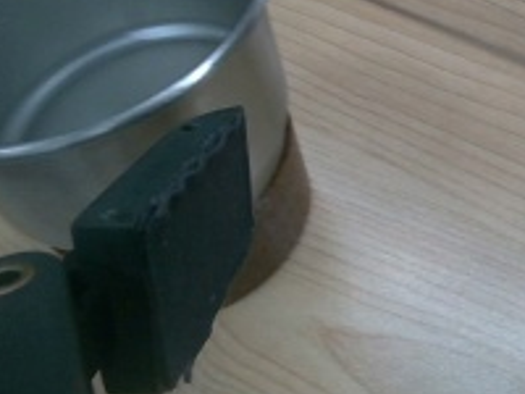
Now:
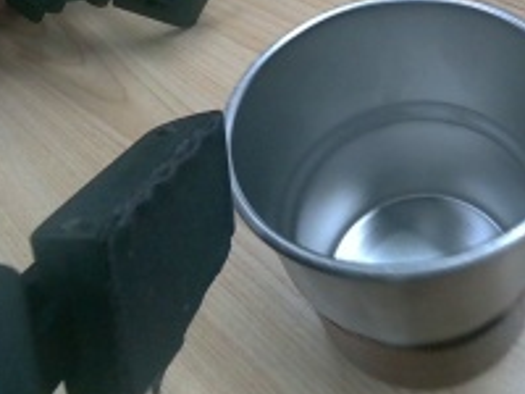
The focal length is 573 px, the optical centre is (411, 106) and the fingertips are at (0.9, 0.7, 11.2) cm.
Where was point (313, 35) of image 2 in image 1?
out of view
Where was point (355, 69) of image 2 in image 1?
out of view
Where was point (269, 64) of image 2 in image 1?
out of view
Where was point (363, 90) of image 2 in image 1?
[93, 8]
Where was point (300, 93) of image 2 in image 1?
[6, 10]
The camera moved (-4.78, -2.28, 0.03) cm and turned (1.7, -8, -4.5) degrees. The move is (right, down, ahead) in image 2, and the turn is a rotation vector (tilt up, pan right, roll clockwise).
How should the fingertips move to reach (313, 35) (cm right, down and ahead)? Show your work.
In image 1: out of view, so can't triangulate
Estimated depth: about 14.7 cm
Right of the camera = (x - centre x) * depth / focal length = (313 - 411) * 14.7 / 573 = -2.5 cm
Down from the camera = (y - centre y) * depth / focal length = (35 - 106) * 14.7 / 573 = -1.8 cm
From the fingertips = (right, down, depth) - fingertips = (-2.5, -1.8, 14.7) - (0.9, 0.7, 11.2) = (-3.4, -2.5, 3.5) cm
Would closing now pinch that exact spot? no
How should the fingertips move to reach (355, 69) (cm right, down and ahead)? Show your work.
In image 1: out of view, so can't triangulate
Estimated depth: about 15.9 cm
Right of the camera = (x - centre x) * depth / focal length = (355 - 411) * 15.9 / 573 = -1.6 cm
Down from the camera = (y - centre y) * depth / focal length = (69 - 106) * 15.9 / 573 = -1.0 cm
From the fingertips = (right, down, depth) - fingertips = (-1.6, -1.0, 15.9) - (0.9, 0.7, 11.2) = (-2.5, -1.7, 4.7) cm
Would closing now pinch that exact spot? no
